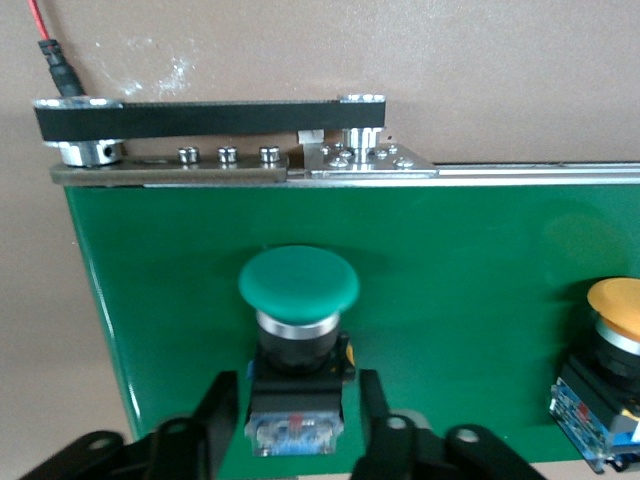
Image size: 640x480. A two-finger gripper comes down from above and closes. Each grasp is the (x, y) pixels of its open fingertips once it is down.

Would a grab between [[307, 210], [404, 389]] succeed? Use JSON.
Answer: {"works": false, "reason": "slips"}

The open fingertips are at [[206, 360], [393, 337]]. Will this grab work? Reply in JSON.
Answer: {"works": true}

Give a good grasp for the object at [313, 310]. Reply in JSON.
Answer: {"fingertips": [[225, 346], [381, 342]]}

